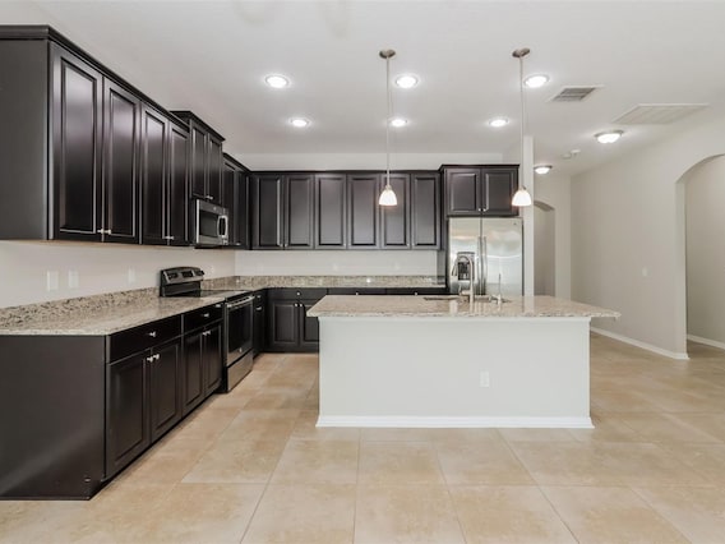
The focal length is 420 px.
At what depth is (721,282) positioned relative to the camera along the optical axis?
18.6 feet

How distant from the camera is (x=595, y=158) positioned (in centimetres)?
620

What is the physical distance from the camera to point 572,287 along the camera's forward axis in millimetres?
7589

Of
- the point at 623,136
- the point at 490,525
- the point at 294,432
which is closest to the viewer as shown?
the point at 490,525

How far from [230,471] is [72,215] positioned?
1.71 metres

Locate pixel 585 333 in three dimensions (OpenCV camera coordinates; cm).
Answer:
(167, 46, 311)

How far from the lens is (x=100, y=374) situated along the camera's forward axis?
2.21 metres

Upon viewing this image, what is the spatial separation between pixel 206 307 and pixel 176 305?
0.93 ft

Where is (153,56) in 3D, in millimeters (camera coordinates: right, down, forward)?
(-1550, -1598, 3111)

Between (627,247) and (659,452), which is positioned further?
(627,247)

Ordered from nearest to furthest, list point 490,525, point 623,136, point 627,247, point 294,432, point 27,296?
1. point 490,525
2. point 27,296
3. point 294,432
4. point 623,136
5. point 627,247

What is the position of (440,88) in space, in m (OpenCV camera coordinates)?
(0.69, -1.61, 3.66)

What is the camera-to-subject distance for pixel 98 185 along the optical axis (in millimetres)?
2515

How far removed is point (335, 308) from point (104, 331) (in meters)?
1.40

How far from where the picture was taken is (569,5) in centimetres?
248

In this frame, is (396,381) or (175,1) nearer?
(175,1)

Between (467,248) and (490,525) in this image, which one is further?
(467,248)

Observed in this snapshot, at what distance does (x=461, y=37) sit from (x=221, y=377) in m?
3.42

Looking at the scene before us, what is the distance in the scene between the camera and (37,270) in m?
2.49

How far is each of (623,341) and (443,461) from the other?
4.96 m

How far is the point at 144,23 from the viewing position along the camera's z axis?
106 inches

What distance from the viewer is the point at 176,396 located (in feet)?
9.88

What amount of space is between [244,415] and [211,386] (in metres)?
0.48
